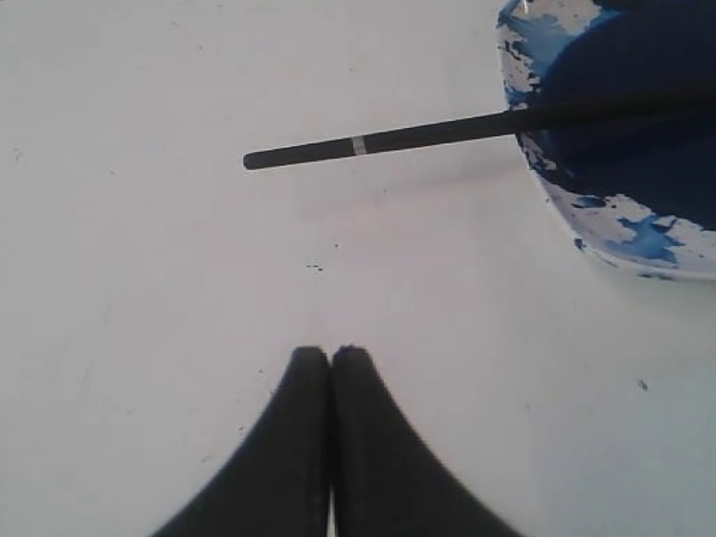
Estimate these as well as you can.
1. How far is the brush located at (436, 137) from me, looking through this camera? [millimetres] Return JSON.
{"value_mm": 328}
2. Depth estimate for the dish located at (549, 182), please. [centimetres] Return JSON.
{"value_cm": 31.0}
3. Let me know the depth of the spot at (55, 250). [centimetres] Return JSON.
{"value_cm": 37.7}
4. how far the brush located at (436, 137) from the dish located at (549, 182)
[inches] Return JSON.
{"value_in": 2.2}
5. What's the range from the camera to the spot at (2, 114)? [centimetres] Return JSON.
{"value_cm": 50.4}
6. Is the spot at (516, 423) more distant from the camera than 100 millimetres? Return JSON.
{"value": true}
